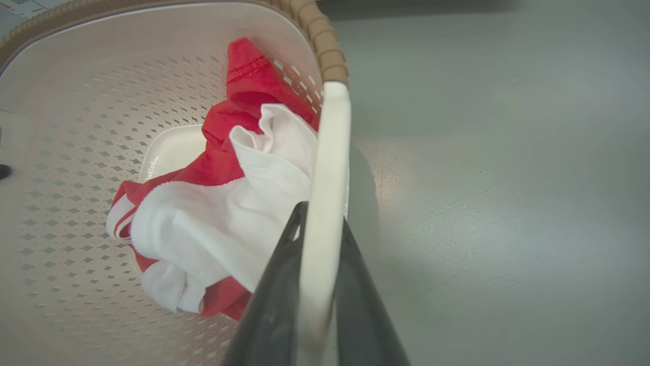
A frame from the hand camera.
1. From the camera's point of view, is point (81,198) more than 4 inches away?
Yep
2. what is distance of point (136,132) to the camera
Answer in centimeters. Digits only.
25.1
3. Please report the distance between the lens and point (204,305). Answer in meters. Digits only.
0.183
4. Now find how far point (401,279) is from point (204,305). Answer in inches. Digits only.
5.9
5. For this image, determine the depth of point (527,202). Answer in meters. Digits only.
0.177
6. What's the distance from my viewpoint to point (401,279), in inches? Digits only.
7.5
